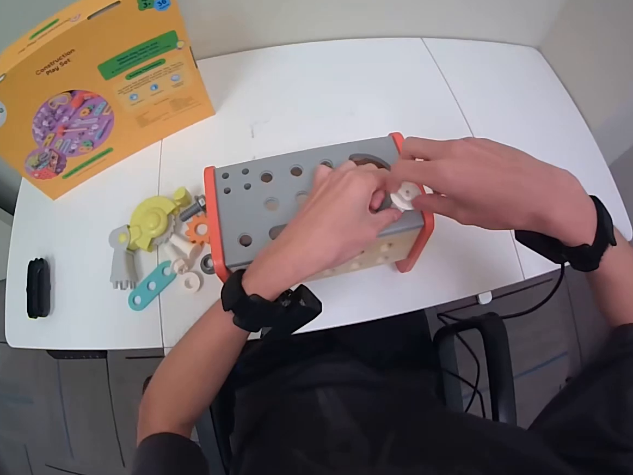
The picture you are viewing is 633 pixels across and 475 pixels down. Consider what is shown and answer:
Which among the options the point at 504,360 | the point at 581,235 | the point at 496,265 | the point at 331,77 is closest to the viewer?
the point at 581,235

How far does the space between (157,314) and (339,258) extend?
1.116 ft

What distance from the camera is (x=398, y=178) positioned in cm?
28.5

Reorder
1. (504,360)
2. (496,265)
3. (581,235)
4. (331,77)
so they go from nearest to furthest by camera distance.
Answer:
(581,235) < (504,360) < (496,265) < (331,77)

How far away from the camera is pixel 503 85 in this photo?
656 millimetres

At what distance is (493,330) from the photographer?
1.529 feet

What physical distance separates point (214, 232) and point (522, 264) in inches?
19.90

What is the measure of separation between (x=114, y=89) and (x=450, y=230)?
60.0 centimetres

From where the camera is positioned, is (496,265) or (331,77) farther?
(331,77)

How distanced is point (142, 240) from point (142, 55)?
11.58 inches

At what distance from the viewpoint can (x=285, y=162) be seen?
1.273 feet

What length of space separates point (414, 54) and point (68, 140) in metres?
0.757

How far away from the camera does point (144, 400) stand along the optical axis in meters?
0.303

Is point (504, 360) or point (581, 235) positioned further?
point (504, 360)

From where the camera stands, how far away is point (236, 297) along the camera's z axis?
0.938 ft

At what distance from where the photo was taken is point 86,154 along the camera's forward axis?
1.653 ft

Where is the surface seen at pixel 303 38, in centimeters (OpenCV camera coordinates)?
(-2.4, -37.9, 55.9)

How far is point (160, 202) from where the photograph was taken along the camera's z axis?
0.503 m

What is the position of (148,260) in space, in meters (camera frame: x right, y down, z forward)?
(-0.279, 0.040, 0.506)

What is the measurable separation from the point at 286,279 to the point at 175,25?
397mm

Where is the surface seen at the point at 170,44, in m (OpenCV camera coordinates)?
(-0.220, -0.290, 0.410)

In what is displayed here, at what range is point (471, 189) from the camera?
0.246 metres
